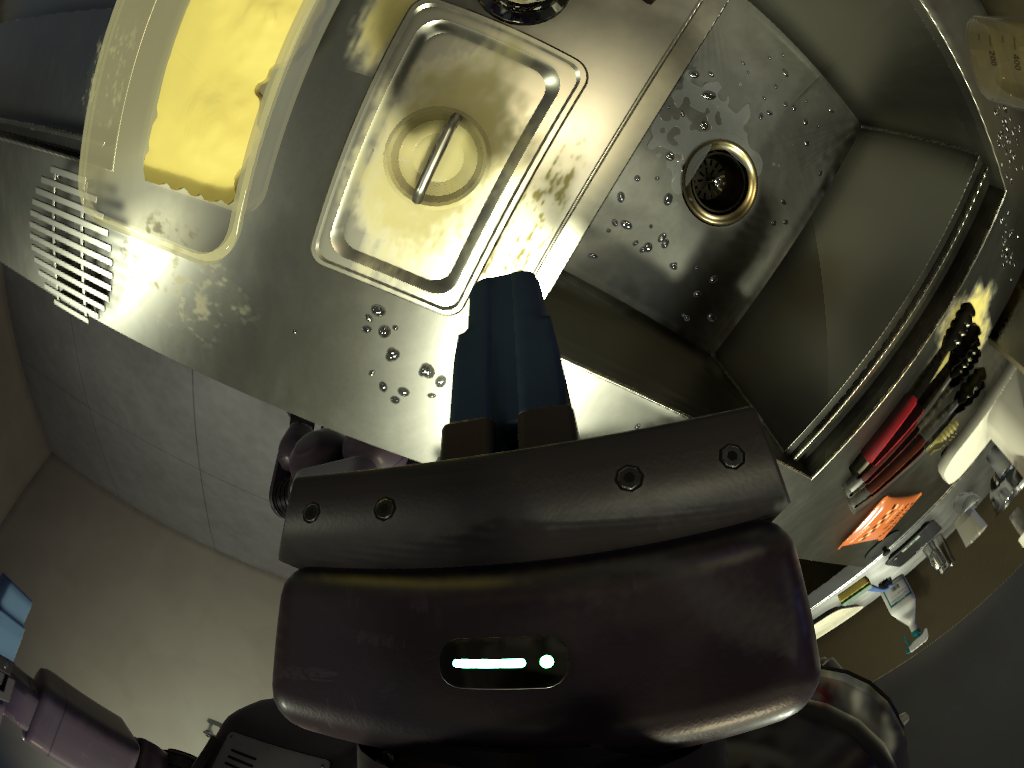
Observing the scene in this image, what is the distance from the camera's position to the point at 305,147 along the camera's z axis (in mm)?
186

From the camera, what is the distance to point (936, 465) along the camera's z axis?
422mm

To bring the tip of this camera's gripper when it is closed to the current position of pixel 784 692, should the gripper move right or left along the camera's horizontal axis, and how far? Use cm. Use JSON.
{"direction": "right", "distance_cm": 3.5}

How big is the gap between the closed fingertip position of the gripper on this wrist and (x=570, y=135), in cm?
13.7

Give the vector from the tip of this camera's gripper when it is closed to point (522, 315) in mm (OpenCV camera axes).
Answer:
(1, 4, -29)

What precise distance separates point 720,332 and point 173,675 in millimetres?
2742

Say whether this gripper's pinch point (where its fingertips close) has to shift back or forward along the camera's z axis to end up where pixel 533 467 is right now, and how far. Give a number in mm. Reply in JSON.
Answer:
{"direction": "back", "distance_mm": 63}

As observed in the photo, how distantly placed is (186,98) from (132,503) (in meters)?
2.875

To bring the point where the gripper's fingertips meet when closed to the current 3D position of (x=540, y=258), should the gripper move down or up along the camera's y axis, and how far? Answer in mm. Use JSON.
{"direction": "up", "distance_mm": 55}

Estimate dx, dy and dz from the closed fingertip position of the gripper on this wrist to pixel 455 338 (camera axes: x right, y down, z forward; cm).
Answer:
(-3.9, -0.9, 13.5)

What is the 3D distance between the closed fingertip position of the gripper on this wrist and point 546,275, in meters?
0.152

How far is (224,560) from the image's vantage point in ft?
6.185

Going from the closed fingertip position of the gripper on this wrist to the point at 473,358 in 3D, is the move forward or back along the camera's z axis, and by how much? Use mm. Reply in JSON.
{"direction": "back", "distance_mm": 35}

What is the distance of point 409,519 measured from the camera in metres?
0.066

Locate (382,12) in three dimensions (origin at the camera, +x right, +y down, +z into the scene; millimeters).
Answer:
(-70, -202, 144)

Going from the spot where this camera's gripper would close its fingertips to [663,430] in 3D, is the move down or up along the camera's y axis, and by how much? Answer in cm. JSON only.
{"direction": "down", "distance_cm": 2.9}

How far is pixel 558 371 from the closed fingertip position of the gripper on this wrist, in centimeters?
4.7

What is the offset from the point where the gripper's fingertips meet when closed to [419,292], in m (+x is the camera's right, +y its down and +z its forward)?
(-0.059, -0.036, 0.111)

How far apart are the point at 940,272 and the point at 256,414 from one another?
70.32 inches

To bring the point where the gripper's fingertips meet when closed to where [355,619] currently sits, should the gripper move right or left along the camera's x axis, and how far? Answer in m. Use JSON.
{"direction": "left", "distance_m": 0.027}
